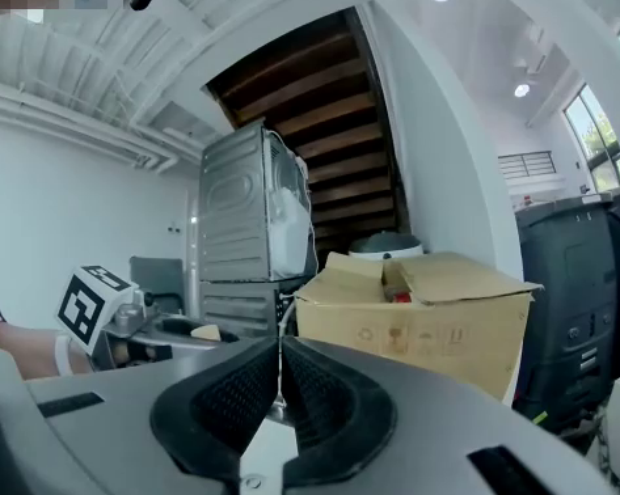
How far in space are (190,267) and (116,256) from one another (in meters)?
0.942

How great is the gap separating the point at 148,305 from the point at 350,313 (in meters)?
0.370

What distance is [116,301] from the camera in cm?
15.2

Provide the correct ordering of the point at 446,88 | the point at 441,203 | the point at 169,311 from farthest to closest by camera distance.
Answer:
the point at 169,311 → the point at 441,203 → the point at 446,88

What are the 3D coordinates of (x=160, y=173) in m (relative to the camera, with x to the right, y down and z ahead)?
(-1.898, -0.939, 2.007)

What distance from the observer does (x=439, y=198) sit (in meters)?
0.960

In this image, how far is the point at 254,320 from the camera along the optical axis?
0.845 m

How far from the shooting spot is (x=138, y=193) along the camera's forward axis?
176.1 cm

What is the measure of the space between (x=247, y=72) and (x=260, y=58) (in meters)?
0.160

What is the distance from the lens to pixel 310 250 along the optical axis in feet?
3.681

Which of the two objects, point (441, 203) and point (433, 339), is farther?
point (441, 203)

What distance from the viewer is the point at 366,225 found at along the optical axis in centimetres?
237.6

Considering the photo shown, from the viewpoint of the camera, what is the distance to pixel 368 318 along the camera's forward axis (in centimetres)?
40.2

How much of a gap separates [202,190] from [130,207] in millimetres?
1530

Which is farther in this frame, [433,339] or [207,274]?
[207,274]

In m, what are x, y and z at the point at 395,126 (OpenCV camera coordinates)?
(0.857, -1.165, 1.680)

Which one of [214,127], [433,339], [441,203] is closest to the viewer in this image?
[433,339]

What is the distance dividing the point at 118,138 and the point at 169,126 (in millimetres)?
557

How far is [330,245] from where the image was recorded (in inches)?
99.67

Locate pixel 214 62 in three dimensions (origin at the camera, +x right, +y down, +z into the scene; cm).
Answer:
(-64.6, -131.4, 96.1)

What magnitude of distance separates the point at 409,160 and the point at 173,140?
228.3cm

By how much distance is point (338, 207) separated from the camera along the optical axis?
7.593ft

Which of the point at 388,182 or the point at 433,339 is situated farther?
the point at 388,182
